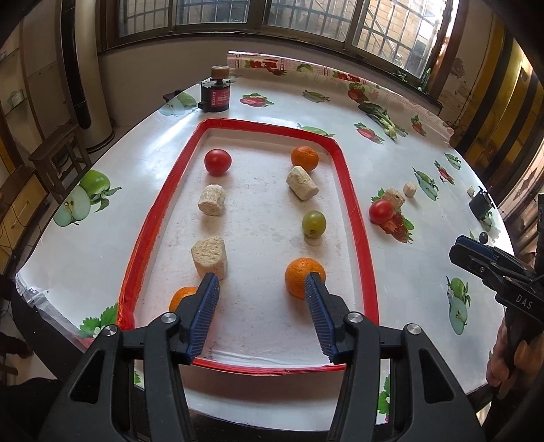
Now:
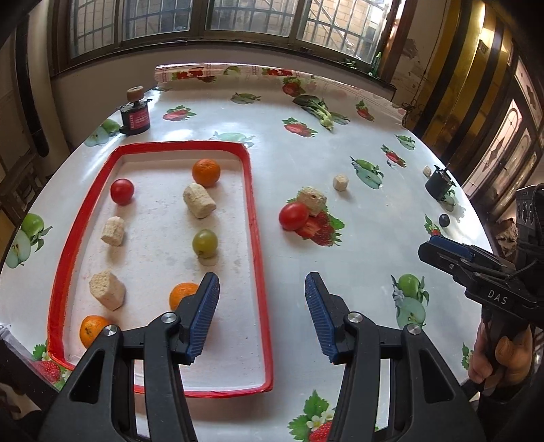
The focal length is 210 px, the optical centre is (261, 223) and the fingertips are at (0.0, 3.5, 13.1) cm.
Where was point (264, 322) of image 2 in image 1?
[373, 302]
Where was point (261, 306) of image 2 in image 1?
[369, 287]
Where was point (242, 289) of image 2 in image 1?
[343, 270]
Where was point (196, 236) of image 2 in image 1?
[306, 216]
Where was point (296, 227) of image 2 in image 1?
[382, 222]
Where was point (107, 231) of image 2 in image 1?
[210, 197]
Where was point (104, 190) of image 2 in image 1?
[192, 159]
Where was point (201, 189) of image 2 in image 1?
[306, 174]
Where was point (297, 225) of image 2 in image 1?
[383, 220]
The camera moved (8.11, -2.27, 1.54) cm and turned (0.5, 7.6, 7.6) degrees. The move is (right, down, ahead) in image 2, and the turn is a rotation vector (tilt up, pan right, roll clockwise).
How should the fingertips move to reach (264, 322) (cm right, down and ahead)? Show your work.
In image 1: (373, 302)
Lens distortion: too large to triangulate
Depth: about 15.3 cm
Right of the camera: about 0.3 cm
Down from the camera: about 7.9 cm
From the fingertips = (right, down, depth) - fingertips = (0.3, 7.9, 15.3) - (0.0, 3.5, 13.1) = (0.3, 4.4, 2.2) cm
Would closing now pinch that exact spot? no
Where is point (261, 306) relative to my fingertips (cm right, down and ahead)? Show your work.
In image 1: (369, 287)
Lens distortion: too large to triangulate
Depth: about 16.5 cm
Right of the camera: about 0.0 cm
Down from the camera: about 7.0 cm
From the fingertips = (right, down, depth) - fingertips = (0.0, 7.0, 16.5) - (0.0, 3.5, 13.1) = (0.0, 3.5, 3.4) cm
Would closing now pinch that exact spot? no
